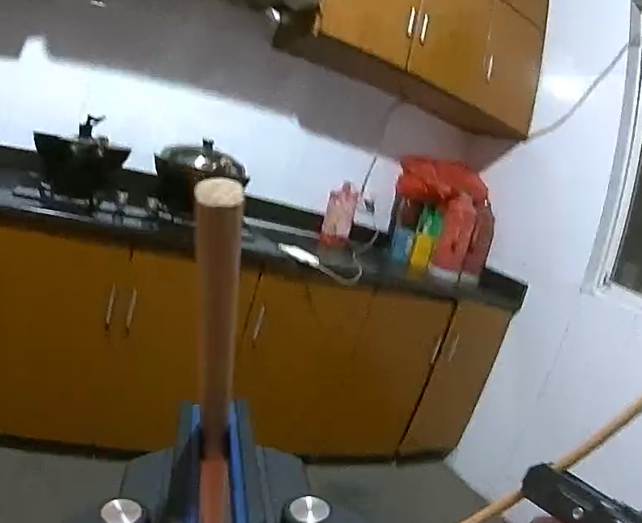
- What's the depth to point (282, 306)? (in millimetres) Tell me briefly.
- From the lens, point (282, 306) is about 1514 millimetres away.
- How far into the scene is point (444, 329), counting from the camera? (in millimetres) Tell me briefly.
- From where the picture was taken, point (444, 329) is about 1859 millimetres away.
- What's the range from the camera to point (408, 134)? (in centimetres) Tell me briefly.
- The distance from the camera to point (408, 134) is 227.0 centimetres.
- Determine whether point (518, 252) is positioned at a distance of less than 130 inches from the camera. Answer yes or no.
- yes
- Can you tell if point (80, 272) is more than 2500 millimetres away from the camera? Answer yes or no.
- no
